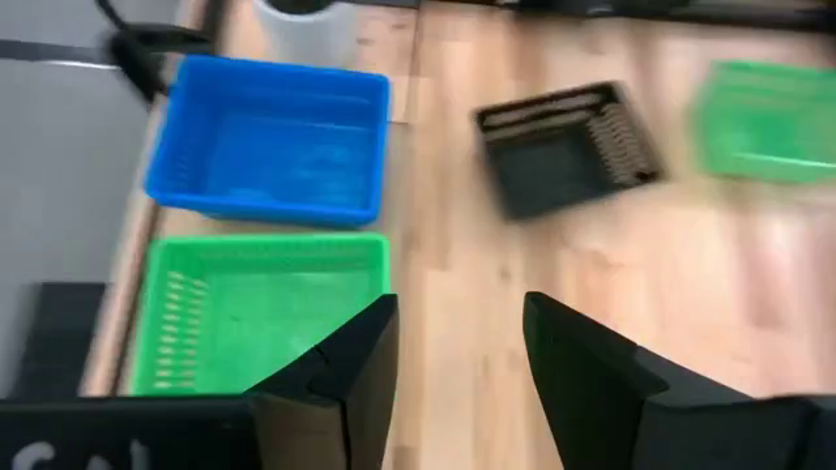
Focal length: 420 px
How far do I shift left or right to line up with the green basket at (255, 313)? Left by 139 mm.
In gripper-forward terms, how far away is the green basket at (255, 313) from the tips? 188 mm.
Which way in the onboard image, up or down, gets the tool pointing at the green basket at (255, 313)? Down.
